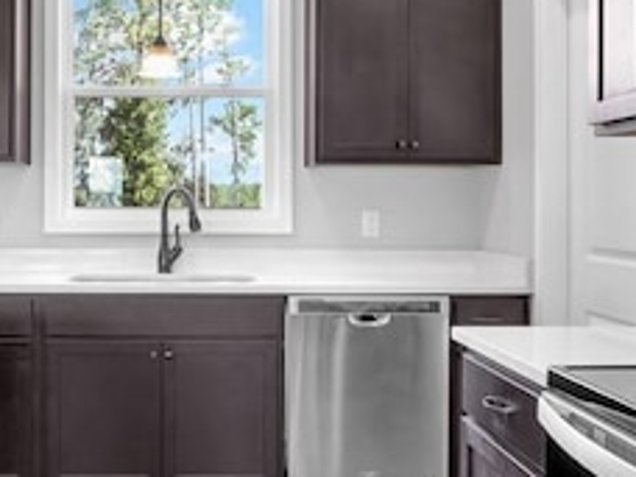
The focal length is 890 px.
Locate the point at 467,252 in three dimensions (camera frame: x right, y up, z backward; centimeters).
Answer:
(67, -6, -425)

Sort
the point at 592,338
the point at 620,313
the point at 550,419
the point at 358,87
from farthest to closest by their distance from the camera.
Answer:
1. the point at 358,87
2. the point at 620,313
3. the point at 592,338
4. the point at 550,419

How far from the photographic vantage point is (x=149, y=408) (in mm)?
3428

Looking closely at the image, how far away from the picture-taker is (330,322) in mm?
3458

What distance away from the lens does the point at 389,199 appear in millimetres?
4215

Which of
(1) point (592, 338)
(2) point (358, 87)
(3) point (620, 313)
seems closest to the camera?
(1) point (592, 338)

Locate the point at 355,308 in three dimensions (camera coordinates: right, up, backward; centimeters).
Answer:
(13, -27, -348)

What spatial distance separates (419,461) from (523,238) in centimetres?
97

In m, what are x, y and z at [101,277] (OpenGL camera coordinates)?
(-0.96, -0.17, -3.84)

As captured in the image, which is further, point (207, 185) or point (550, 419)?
point (207, 185)

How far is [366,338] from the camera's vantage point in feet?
11.4

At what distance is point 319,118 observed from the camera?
385 cm

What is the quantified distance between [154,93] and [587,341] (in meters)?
2.60

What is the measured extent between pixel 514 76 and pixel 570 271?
2.84ft

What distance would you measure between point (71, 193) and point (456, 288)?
1.79 meters

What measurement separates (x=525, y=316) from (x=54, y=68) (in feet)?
7.62

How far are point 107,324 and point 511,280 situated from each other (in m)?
1.59

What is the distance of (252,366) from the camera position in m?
3.49

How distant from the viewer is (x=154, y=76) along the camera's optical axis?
379 cm

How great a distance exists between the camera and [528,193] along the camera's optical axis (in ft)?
12.0

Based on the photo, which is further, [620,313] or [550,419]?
[620,313]

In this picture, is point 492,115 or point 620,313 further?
point 492,115

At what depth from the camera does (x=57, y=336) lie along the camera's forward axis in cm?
337
